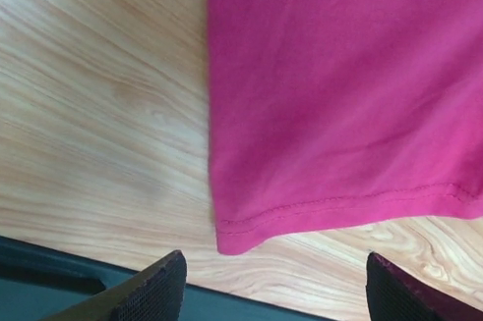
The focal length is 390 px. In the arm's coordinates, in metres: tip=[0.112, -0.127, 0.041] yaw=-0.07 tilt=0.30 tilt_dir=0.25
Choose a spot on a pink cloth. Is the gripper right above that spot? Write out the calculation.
Pink cloth: pixel (376, 96)
Spot straight below the gripper: (254, 208)
Gap right in the image ≈ 0.053 m
Gap up in the image ≈ 0.045 m
Image right, in the arm's axes = (cos(yaw), sin(yaw)) = (cos(-0.07), sin(-0.07)) = (0.998, -0.070)
Image up, in the arm's axes = (-sin(yaw), cos(yaw)) = (0.070, 0.998)
Move = gap right × image right + gap up × image up = 0.053 × (0.998, -0.070) + 0.045 × (0.070, 0.998) = (0.056, 0.041) m
New position = tip + move = (0.112, -0.127) + (0.056, 0.041) = (0.168, -0.086) m
Distance to move = √(0.056² + 0.041²) = 0.069 m
Lined up (within 0.02 m)? 0.069 ≥ 0.02, so no
